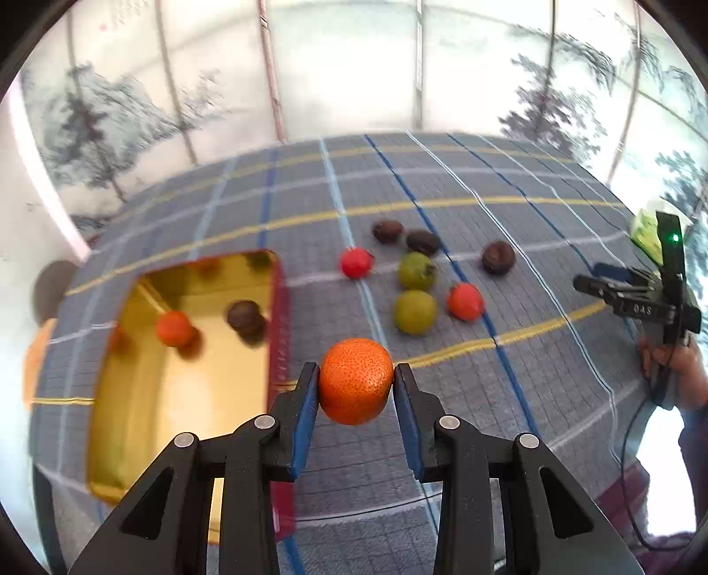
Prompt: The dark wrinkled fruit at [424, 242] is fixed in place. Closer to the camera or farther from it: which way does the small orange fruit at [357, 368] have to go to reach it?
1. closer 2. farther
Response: 2

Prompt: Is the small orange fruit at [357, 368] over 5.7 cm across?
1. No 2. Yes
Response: 1

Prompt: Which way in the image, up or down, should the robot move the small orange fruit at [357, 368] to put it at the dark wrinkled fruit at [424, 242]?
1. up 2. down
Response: 1

